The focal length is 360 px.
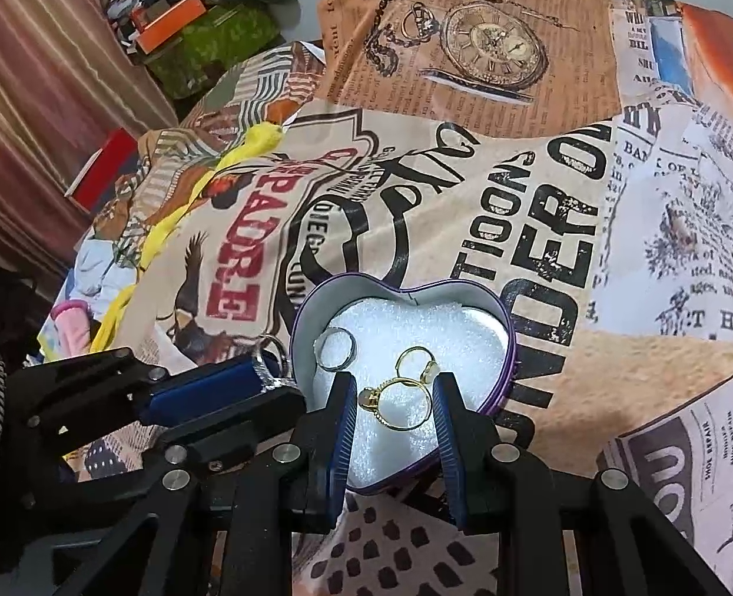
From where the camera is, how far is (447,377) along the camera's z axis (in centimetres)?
11.3

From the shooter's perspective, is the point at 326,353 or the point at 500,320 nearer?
the point at 500,320

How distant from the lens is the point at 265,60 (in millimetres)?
784

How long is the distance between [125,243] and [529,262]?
0.727 m

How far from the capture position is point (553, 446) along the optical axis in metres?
0.123

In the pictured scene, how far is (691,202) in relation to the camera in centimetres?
14.8

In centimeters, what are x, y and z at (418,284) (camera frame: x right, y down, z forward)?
(2.8, -0.7, 19.4)

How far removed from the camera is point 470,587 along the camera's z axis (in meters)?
0.090

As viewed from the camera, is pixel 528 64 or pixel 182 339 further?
pixel 528 64

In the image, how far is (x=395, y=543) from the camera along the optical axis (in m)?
0.120

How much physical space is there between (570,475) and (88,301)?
0.800 meters

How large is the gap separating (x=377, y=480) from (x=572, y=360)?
101 mm

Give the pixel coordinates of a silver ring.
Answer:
[335,349]

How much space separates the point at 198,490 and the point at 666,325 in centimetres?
18.4

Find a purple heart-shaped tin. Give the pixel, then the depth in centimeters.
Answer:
[510, 360], 13.1 centimeters

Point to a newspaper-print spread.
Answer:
(578, 189)

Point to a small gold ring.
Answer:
[417,363]

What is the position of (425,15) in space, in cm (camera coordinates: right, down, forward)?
(6.3, -32.7, 32.4)

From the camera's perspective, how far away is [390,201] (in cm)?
22.7

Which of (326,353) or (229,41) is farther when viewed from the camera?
(229,41)

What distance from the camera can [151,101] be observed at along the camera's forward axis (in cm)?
128.7
